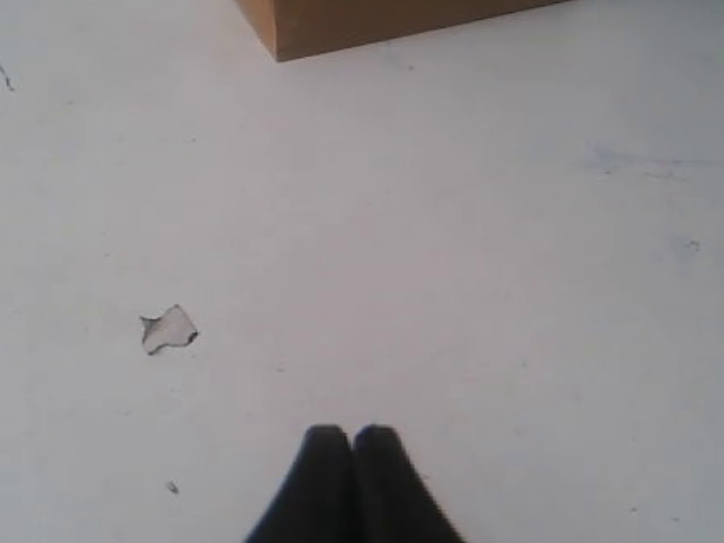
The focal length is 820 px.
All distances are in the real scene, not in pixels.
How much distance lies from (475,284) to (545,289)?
0.092ft

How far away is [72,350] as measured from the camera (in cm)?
30.1

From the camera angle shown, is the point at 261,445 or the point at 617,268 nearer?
the point at 261,445

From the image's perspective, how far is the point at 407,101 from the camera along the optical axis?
1.439ft

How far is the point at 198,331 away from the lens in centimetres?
31.0

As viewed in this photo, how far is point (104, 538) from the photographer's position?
24.7cm

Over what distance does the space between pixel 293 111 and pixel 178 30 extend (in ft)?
0.364

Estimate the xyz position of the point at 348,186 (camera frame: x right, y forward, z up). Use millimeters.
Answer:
(-6, 381, 40)

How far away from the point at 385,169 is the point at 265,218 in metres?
0.067

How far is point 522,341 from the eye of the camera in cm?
31.2

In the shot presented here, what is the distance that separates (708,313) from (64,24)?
1.269 feet

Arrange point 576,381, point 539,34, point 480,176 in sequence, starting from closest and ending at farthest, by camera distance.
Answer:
1. point 576,381
2. point 480,176
3. point 539,34

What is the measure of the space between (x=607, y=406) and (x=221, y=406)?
0.441ft

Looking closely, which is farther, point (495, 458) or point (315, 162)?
point (315, 162)

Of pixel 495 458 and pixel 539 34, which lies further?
pixel 539 34

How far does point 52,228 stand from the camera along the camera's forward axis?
35.2cm

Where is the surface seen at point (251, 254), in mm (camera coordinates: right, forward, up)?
(-46, 343, 7)

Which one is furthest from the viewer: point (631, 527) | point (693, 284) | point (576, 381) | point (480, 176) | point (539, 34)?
point (539, 34)

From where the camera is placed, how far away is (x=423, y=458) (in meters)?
0.271

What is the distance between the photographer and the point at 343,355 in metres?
0.304

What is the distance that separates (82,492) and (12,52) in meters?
0.300

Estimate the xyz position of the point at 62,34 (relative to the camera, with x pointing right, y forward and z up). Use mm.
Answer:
(-175, 479, 139)

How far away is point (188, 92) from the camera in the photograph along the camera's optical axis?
0.437 metres
